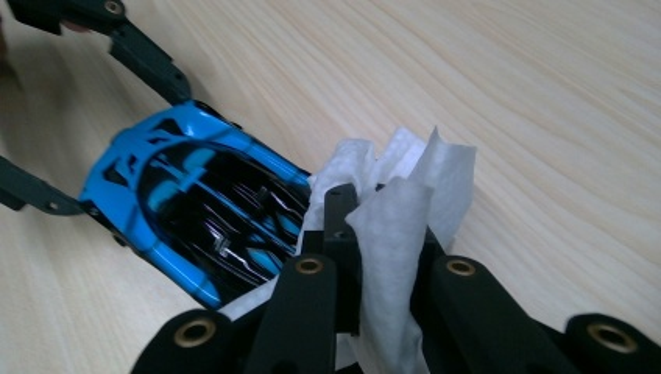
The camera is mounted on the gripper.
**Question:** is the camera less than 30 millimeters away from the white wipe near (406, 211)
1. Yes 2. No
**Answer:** 2. No

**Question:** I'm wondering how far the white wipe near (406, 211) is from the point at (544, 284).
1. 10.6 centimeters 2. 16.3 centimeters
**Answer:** 1. 10.6 centimeters

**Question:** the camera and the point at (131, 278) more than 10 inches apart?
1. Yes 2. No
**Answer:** 2. No

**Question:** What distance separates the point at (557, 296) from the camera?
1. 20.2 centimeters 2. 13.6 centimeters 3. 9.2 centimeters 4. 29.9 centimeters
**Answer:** 2. 13.6 centimeters

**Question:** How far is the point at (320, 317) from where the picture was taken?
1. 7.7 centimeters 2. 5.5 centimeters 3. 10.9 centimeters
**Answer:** 2. 5.5 centimeters

